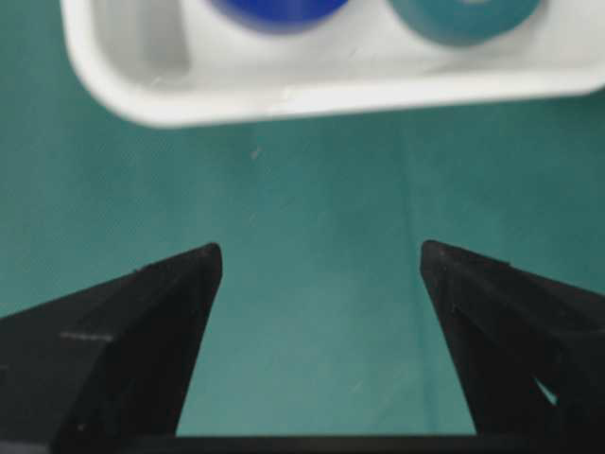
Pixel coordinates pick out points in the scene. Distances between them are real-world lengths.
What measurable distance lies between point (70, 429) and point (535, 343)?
0.219 ft

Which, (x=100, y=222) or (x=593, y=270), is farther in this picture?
(x=593, y=270)

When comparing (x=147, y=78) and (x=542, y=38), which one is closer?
(x=147, y=78)

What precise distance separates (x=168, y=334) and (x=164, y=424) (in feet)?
0.06

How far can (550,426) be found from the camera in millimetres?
113

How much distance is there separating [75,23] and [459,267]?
154 millimetres

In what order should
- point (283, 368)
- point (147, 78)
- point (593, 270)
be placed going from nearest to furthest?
1. point (147, 78)
2. point (283, 368)
3. point (593, 270)

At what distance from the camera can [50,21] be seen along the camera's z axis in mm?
243

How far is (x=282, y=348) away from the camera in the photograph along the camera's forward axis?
0.27m

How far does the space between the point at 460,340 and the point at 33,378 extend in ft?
0.28

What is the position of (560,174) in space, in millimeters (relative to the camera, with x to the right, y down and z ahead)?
(125, -30, 294)

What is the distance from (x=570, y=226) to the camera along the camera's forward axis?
0.972 ft

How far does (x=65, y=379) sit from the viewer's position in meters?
0.08

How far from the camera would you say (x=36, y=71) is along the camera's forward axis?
0.24 metres

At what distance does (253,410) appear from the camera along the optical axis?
26.6 centimetres

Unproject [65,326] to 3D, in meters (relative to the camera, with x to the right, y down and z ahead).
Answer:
(-0.035, 0.014, 0.092)

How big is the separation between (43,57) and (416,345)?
0.20m

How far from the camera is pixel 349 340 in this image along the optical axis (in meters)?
0.28

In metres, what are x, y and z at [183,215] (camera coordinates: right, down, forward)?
(-0.048, -0.009, 0.257)

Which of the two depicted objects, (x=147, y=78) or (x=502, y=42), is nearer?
(x=147, y=78)

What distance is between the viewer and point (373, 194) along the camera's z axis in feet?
0.90

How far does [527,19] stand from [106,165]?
0.19 m

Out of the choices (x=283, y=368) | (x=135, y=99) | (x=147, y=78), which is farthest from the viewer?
(x=283, y=368)
